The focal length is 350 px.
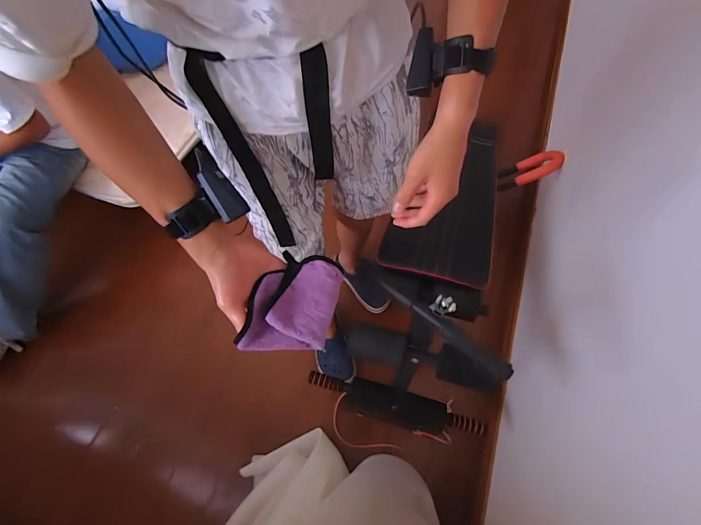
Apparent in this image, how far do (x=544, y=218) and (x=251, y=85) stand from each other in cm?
121.3

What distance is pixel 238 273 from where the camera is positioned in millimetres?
462

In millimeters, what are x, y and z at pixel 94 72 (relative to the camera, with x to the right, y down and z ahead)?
(-259, -192, 355)

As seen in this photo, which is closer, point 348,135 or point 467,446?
point 348,135

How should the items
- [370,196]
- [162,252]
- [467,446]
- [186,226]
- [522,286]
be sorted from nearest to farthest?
[186,226] → [370,196] → [467,446] → [522,286] → [162,252]

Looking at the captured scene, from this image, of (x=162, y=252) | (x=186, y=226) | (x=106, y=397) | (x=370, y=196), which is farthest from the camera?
(x=162, y=252)

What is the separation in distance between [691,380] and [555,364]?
1.178 feet

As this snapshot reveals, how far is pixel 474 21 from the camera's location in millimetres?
366

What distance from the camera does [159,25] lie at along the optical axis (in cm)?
37.3

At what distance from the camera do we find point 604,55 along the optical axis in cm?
139.7

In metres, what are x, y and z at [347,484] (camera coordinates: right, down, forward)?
(-0.008, 0.626, 0.989)

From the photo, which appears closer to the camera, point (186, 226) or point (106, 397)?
point (186, 226)

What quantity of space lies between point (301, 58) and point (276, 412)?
3.317 feet

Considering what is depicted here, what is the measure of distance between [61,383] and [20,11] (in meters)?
1.457

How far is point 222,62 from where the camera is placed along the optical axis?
0.415 meters

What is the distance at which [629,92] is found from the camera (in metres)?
1.255

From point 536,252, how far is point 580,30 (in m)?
1.074

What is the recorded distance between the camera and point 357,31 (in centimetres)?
42.3

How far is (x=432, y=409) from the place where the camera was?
3.596 ft

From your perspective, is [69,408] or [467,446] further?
[69,408]

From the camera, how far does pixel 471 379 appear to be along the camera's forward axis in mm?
644

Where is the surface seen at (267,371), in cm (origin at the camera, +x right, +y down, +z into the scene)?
(-28.2, 37.0, 119.2)

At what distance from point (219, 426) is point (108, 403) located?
53.3 cm
